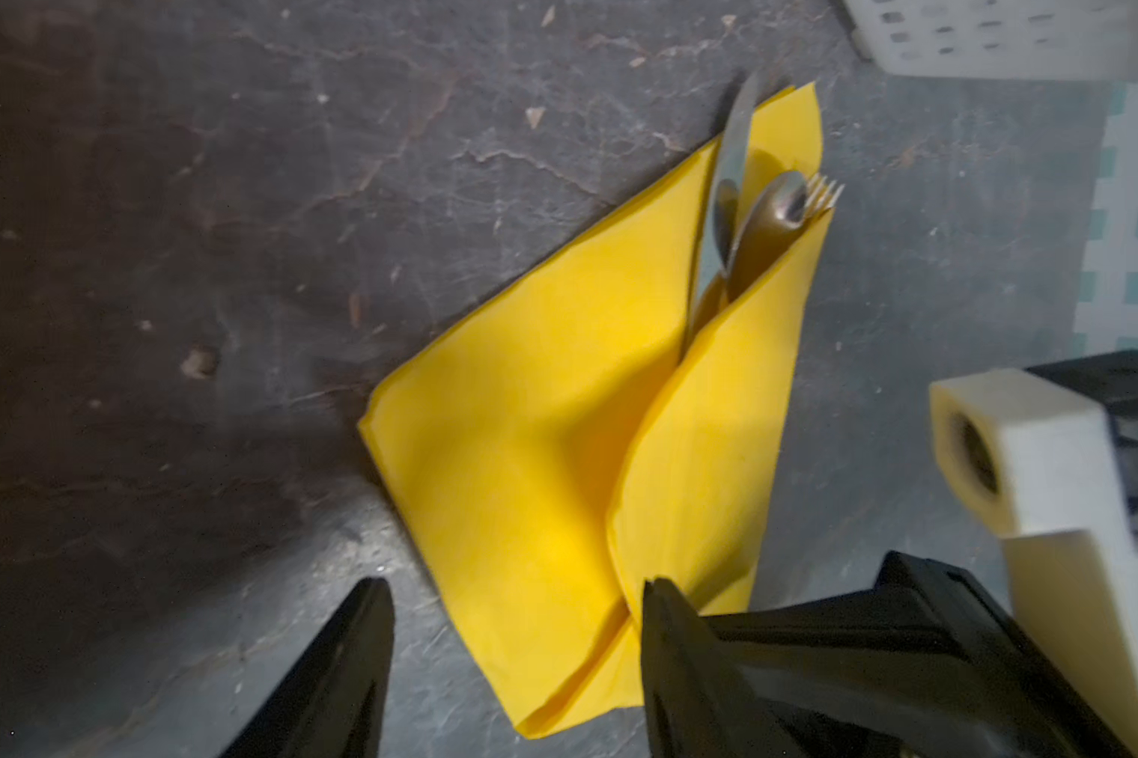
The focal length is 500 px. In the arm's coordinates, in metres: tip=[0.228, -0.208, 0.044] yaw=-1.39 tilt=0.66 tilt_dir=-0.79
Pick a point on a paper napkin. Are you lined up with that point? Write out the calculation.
Paper napkin: pixel (525, 480)
Spot straight below the gripper: (432, 532)
Gap right in the image ≈ 0.027 m
Gap up in the image ≈ 0.007 m
Image right, in the arm's axes = (cos(yaw), sin(yaw)) = (cos(-1.39), sin(-1.39)) = (0.180, -0.984)
Image up, in the arm's axes = (-sin(yaw), cos(yaw)) = (0.984, 0.180)
Move = gap right · image right + gap up · image up = 0.027 · (0.180, -0.984) + 0.007 · (0.984, 0.180) = (0.012, -0.025) m
Target = tip + move = (0.228, -0.208) + (0.012, -0.025) = (0.240, -0.233) m
Distance to move = √(0.012² + (-0.025)²) = 0.028 m
Lined up (within 0.02 m)? 0.028 ≥ 0.02, so no
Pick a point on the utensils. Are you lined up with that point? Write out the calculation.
Utensils: pixel (784, 199)
Spot straight below the gripper: (432, 532)
Gap right in the image ≈ 0.129 m
Gap up in the image ≈ 0.082 m
Image right, in the arm's axes = (cos(yaw), sin(yaw)) = (cos(-1.39), sin(-1.39)) = (0.180, -0.984)
Image up, in the arm's axes = (-sin(yaw), cos(yaw)) = (0.984, 0.180)
Move = gap right · image right + gap up · image up = 0.129 · (0.180, -0.984) + 0.082 · (0.984, 0.180) = (0.104, -0.112) m
Target = tip + move = (0.228, -0.208) + (0.104, -0.112) = (0.332, -0.320) m
Distance to move = √(0.104² + (-0.112)²) = 0.153 m
Lined up (within 0.02 m)? 0.153 ≥ 0.02, so no
